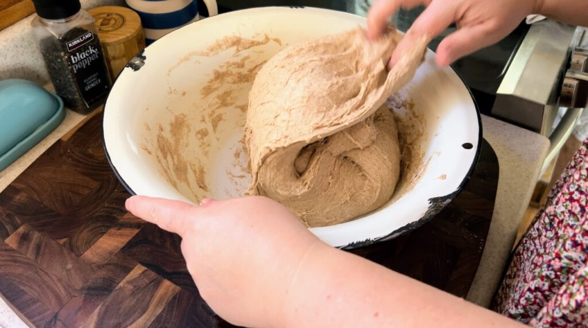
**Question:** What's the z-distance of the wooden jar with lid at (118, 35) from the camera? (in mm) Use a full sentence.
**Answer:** Relative to the camera, the wooden jar with lid at (118, 35) sits at a depth of 730 mm.

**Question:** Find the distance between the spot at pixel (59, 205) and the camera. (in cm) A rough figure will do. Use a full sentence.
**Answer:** The distance from the camera to the spot at pixel (59, 205) is 65 cm.

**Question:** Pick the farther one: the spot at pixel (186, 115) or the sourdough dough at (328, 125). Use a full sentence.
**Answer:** Between the sourdough dough at (328, 125) and the spot at pixel (186, 115), the one that lies farther from the camera is the spot at pixel (186, 115).

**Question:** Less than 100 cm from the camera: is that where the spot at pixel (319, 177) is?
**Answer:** yep

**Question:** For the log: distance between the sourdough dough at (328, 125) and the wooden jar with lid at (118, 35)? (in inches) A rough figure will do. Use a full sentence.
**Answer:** Between the sourdough dough at (328, 125) and the wooden jar with lid at (118, 35), the distance is 12 in.

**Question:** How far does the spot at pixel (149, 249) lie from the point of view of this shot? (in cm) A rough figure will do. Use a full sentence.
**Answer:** The range from the camera to the spot at pixel (149, 249) is 61 cm.

